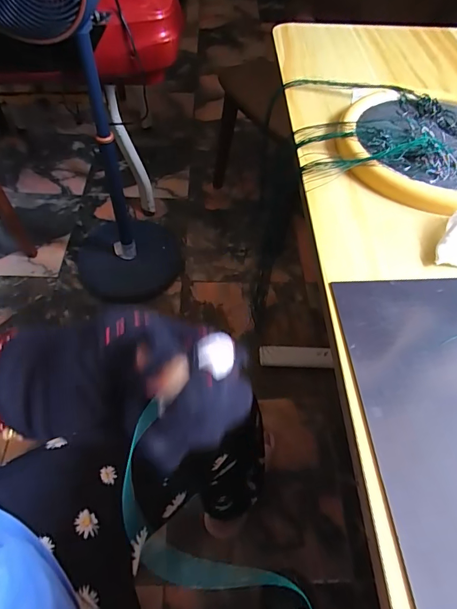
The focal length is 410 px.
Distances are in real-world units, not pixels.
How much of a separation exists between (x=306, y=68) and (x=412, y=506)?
50.0 cm

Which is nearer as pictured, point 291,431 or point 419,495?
point 419,495

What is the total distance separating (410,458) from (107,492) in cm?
36.5

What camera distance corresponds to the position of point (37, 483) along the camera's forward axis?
459 millimetres

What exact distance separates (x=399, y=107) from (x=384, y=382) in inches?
12.38

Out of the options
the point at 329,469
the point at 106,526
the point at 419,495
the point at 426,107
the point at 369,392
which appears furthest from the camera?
the point at 329,469

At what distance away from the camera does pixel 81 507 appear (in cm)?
46.2

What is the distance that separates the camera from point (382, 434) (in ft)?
0.776

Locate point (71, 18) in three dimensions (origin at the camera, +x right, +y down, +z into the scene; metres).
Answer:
(-0.244, -0.445, 0.615)

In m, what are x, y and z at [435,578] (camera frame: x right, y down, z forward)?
(0.100, 0.132, 0.202)

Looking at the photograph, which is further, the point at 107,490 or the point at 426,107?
the point at 107,490

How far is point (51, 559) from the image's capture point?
403 mm

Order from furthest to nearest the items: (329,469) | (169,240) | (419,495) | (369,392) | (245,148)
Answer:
(245,148) → (169,240) → (329,469) → (369,392) → (419,495)

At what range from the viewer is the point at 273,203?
1513 mm

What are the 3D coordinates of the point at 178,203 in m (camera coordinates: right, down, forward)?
(-0.192, -0.395, 1.565)

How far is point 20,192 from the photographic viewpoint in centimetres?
151.7

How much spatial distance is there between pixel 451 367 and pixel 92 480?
0.399m

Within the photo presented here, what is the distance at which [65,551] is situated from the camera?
0.449m

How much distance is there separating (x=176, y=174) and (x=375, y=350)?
62.38 inches

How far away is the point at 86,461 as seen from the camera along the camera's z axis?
0.477m

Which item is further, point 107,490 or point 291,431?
point 291,431

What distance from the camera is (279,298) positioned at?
1.336 meters

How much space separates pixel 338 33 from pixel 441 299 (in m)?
0.444
